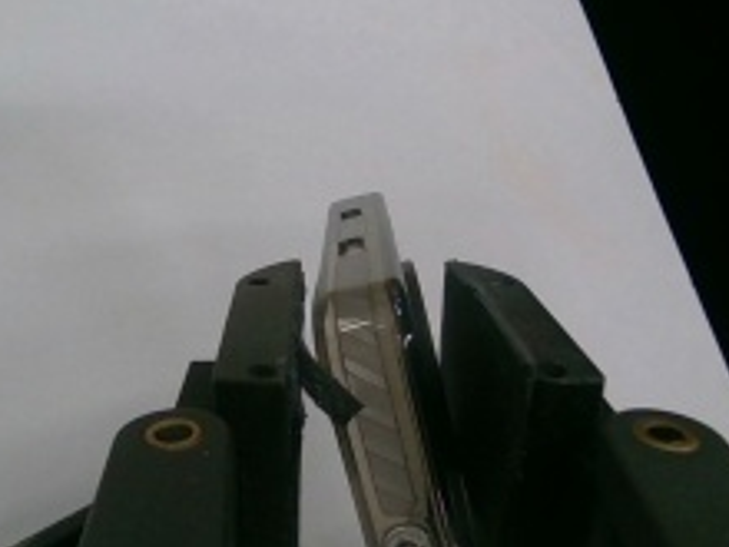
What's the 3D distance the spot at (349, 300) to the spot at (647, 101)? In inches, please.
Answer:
About 31.7in apart.
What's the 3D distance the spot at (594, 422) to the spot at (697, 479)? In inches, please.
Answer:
About 0.5in apart.
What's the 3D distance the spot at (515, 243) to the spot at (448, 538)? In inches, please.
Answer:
About 11.1in apart.
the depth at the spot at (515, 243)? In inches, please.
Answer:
Looks like 14.0in.
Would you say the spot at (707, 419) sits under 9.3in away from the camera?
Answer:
No.
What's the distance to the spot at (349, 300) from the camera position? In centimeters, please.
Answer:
Around 8.7cm.
